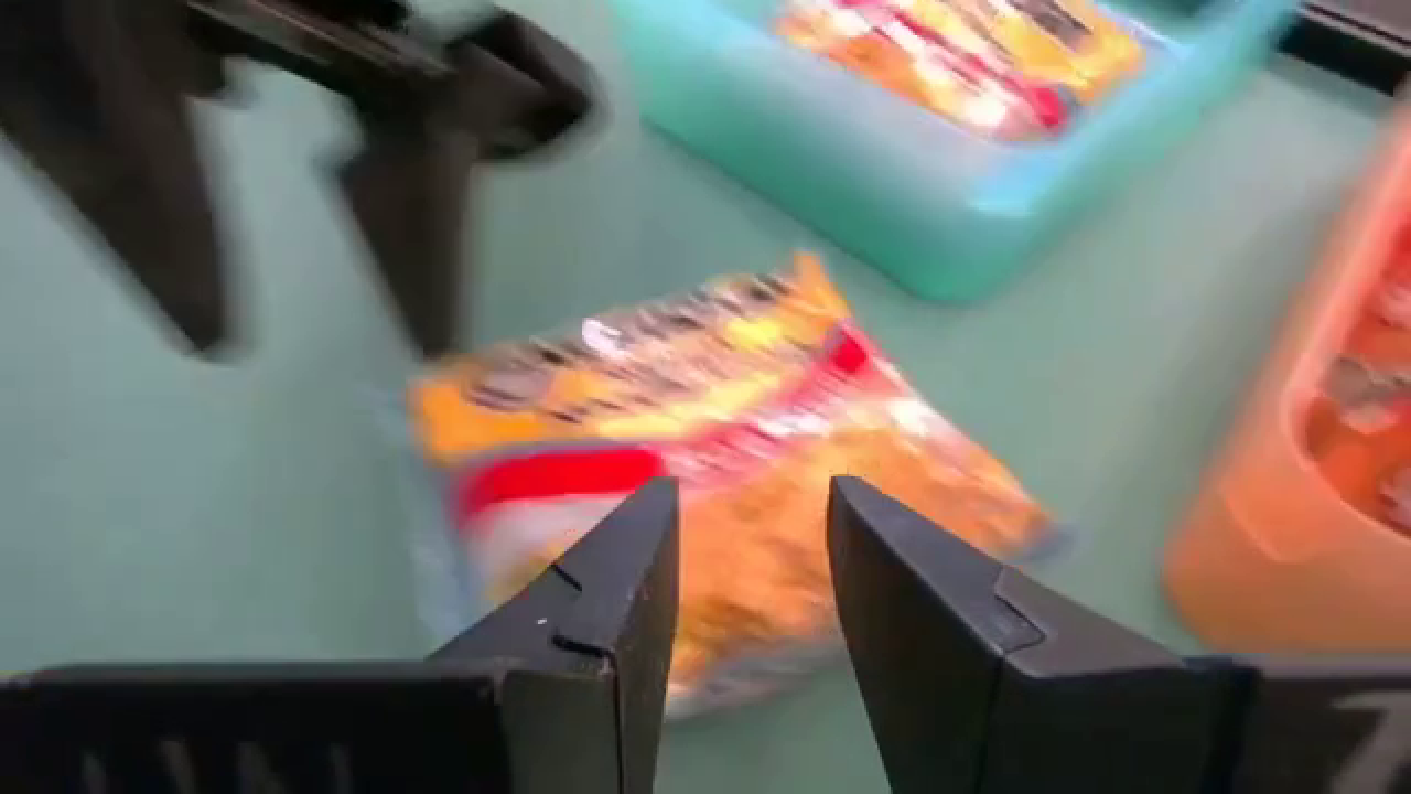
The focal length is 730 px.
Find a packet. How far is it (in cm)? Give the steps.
Location: (722, 387)
Opposite edges: (631, 309), (823, 659)
Size in pixels = sqrt((823 - 631)^2 + (659 - 309)^2) = 399 px
Physical size ≈ 10.3 cm
Distance = focal length * physical size / size in pixels = 730 * 10.3 / 399 = 18.8 cm
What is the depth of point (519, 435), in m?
0.175
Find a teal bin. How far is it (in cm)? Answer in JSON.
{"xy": [938, 199], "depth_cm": 20.6}
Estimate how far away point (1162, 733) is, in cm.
4.1
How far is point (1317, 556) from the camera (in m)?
0.131
